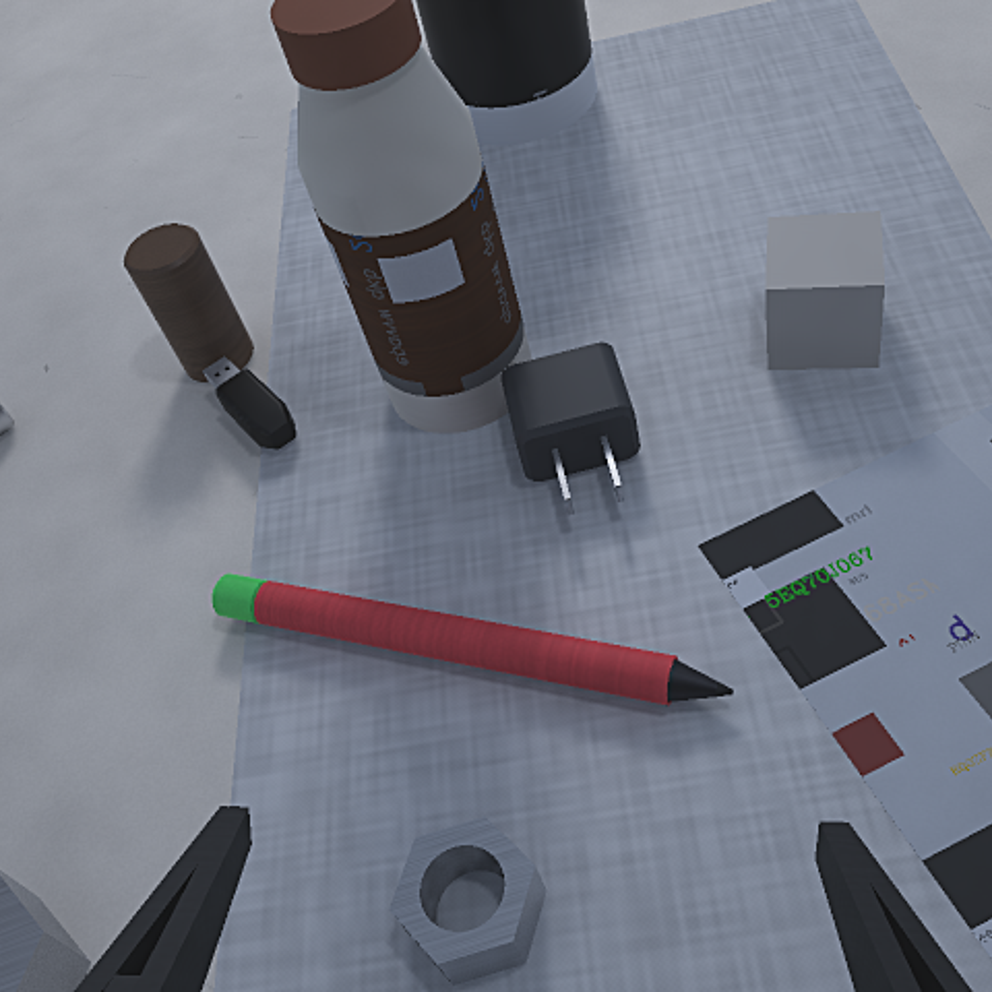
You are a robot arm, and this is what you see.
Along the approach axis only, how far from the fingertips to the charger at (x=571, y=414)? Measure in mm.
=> Around 170 mm.
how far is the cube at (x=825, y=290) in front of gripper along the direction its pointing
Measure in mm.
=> Around 182 mm.
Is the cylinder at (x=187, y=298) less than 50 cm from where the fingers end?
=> Yes.
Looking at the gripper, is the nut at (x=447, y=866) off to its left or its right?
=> Left.
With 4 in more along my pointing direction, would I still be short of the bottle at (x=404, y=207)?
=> Yes.
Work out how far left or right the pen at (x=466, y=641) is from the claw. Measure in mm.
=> Left 16 mm.
